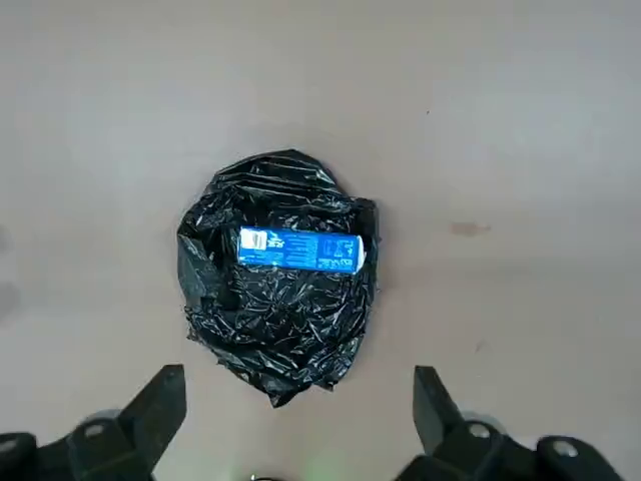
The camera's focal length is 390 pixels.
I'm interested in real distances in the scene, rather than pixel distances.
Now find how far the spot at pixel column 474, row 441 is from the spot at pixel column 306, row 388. about 0.585 meters
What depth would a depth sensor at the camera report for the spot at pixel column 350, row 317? about 0.627 meters
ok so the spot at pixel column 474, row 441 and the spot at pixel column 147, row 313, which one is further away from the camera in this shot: the spot at pixel column 147, row 313
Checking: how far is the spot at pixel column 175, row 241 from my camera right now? about 0.641 meters
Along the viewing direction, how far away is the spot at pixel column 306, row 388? about 0.642 meters
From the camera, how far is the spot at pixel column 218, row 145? about 0.611 meters
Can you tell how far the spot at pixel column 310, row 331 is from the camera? about 0.652 meters
